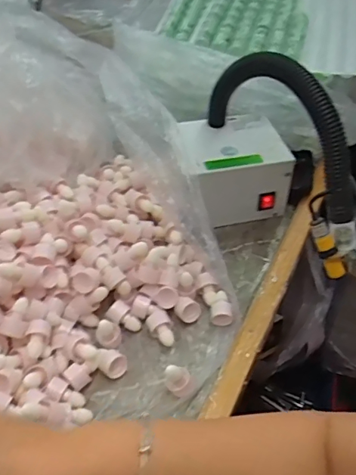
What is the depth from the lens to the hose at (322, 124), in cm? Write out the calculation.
Edges: (211, 93), (355, 208)
Actual size across the line of sight ≈ 21.8 cm
Size in the image = sqrt((355 - 211)^2 + (208 - 93)^2) = 184 px
Focal length ≈ 480 px
Depth = focal length * actual size / size in the image = 480 * 21.8 / 184 = 56.9 cm
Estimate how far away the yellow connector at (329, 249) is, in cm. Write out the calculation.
Edges: (316, 219), (339, 278)
Actual size across the line of sight ≈ 6.9 cm
Size in the image = sqrt((339 - 316)^2 + (278 - 219)^2) = 63 px
Depth = focal length * actual size / size in the image = 480 * 6.9 / 63 = 52.6 cm
